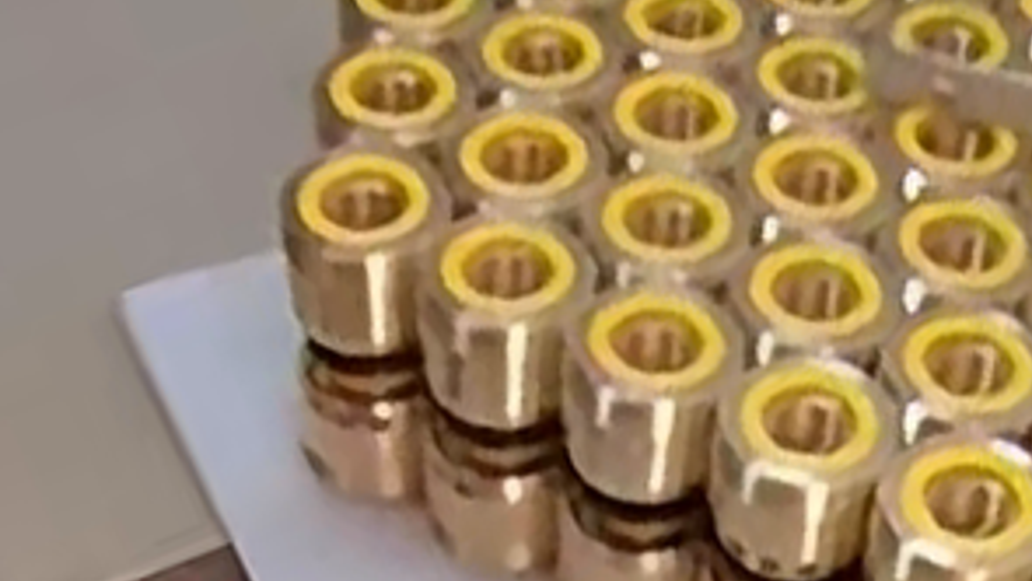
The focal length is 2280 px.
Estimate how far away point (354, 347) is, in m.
0.57
